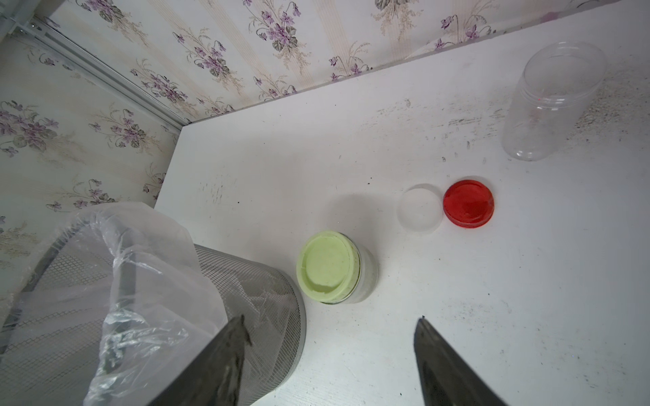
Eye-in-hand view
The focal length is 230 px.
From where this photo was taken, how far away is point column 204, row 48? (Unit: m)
I'd estimate 0.556 m.
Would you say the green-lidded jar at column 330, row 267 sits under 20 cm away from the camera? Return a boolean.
False
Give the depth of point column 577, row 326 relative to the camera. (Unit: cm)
Point column 577, row 326 sits about 24.4 cm away.
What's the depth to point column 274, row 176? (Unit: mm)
About 517 mm.
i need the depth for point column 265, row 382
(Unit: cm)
Roughly 30.6 cm.
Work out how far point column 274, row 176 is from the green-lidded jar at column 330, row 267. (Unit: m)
Just about 0.297 m.
